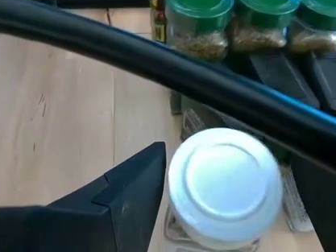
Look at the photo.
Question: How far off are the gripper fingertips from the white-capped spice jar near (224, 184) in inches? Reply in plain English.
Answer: Distance from the claw tips to the white-capped spice jar near (224, 184) is estimated at 0.8in.

